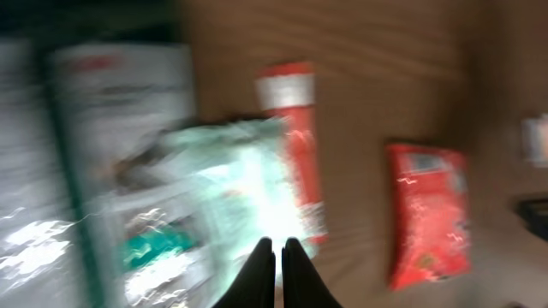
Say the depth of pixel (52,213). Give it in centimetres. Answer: 15.0 centimetres
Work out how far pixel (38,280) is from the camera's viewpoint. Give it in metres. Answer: 0.149 metres
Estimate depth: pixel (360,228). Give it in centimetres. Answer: 29.1 centimetres
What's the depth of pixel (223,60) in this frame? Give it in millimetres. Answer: 206 millimetres
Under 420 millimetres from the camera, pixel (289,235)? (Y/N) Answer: Y
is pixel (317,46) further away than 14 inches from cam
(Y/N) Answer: N
